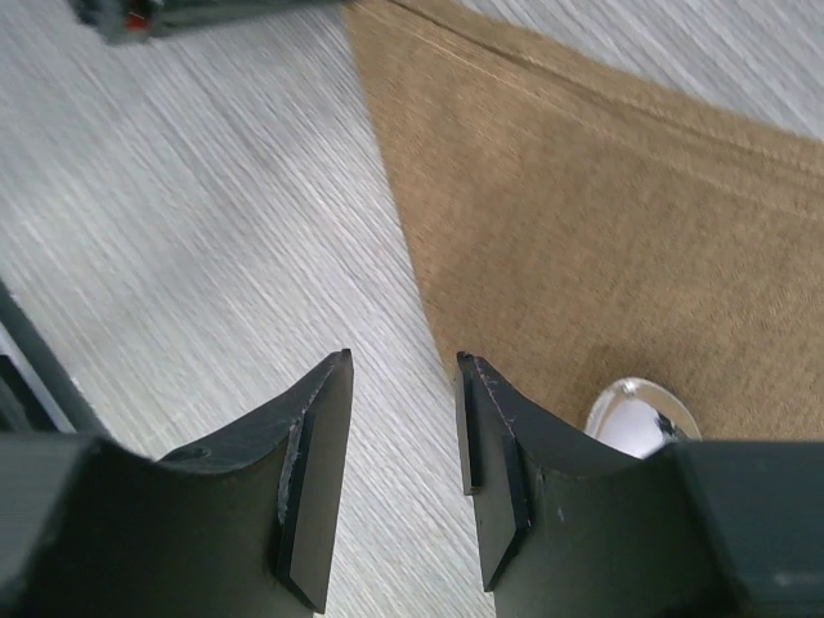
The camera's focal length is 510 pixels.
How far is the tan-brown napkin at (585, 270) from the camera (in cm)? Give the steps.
Real span ~ 14.0 cm
Opposite edges: (585, 58), (585, 415)
Span in the image = 415 - 58 = 357 px
Depth = focal length * real span / span in the image = 510 * 14.0 / 357 = 20.0 cm
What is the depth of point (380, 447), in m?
0.228
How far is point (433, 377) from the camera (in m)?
0.219
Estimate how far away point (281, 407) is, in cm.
9.9
